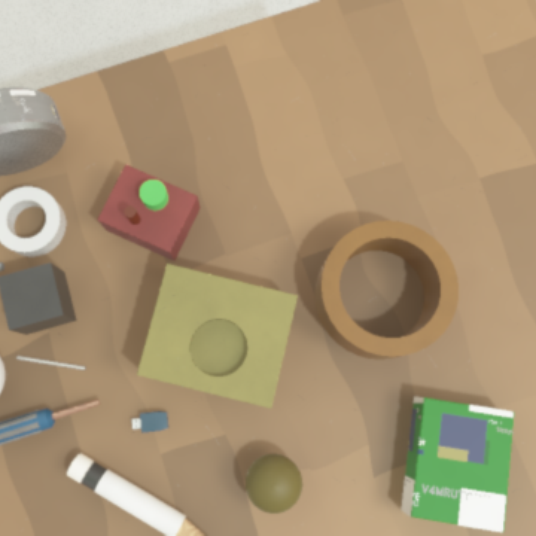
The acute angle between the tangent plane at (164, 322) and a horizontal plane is 0°.
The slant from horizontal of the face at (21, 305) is 0°.
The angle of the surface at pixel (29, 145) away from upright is 0°.
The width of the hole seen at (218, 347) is 0.04 metres.
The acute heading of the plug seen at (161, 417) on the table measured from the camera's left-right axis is 7°.
